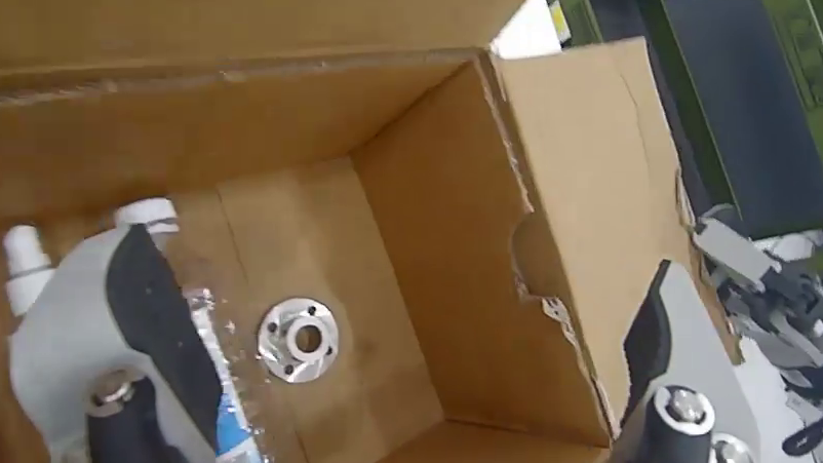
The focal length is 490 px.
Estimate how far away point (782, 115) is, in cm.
114.7
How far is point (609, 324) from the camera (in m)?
0.27
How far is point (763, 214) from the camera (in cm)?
115.6
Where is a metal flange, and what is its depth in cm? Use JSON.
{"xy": [296, 339], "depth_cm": 32.8}
